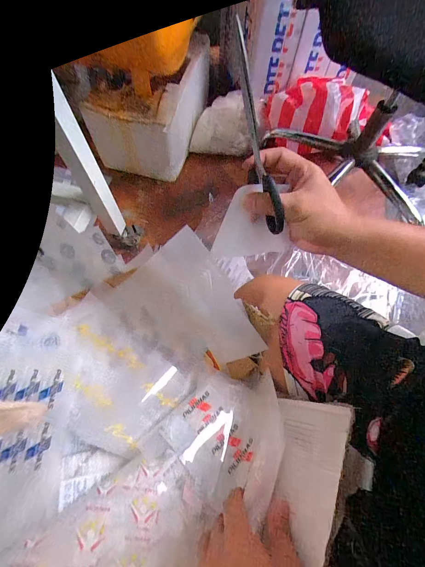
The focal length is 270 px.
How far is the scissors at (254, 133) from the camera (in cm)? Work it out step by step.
Opposite edges: (235, 17), (280, 233)
Actual size across the line of sight ≈ 21.6 cm
Apparent size = √((280 - 235)² + (233 - 17)²) = 221 px
Distance = focal length · actual size / apparent size = 270 · 21.6 / 221 = 26.4 cm
